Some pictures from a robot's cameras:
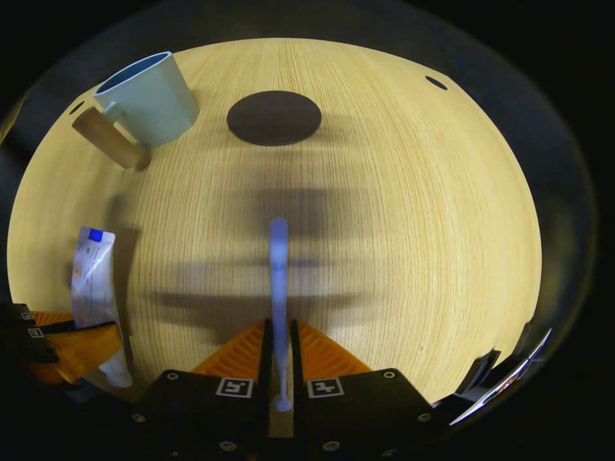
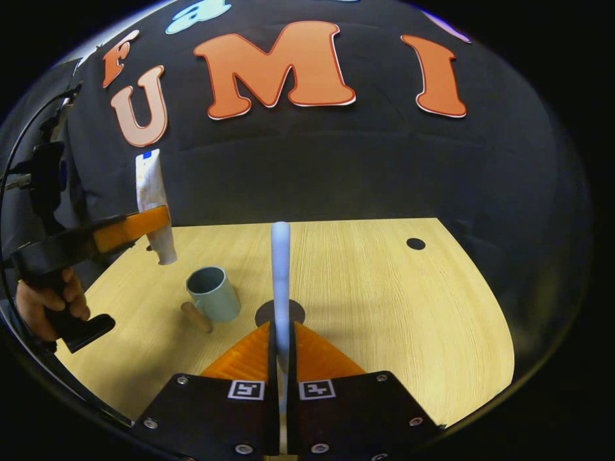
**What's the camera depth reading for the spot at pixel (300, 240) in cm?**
54.4

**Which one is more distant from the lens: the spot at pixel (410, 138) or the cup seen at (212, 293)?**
spot at pixel (410, 138)

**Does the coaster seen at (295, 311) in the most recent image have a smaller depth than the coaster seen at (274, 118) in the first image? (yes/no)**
no

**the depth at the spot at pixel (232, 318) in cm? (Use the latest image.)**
32.3

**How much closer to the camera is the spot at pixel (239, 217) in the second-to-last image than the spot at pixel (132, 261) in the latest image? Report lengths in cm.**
35.7

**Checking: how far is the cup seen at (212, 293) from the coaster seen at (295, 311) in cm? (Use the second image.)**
14.4

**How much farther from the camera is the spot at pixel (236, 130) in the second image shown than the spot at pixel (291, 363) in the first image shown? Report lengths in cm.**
34.3

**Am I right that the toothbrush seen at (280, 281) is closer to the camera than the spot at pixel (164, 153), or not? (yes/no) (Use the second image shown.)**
yes

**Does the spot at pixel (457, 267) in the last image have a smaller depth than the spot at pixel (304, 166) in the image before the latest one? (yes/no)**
no

